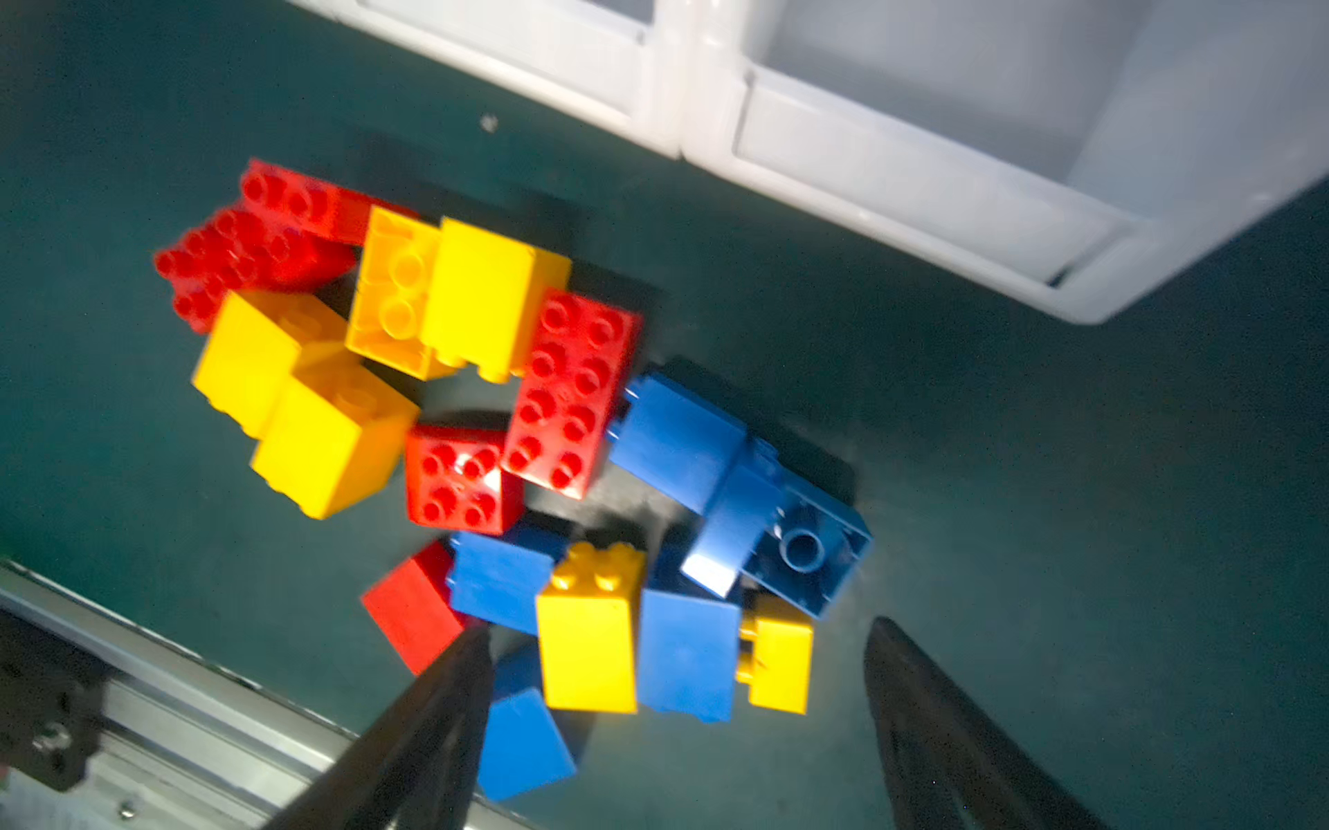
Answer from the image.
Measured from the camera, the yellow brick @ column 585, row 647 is 158 mm away.
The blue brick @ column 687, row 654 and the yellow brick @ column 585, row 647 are 35 mm apart.
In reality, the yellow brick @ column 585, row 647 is 33 mm wide.
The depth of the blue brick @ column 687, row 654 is 154 mm.
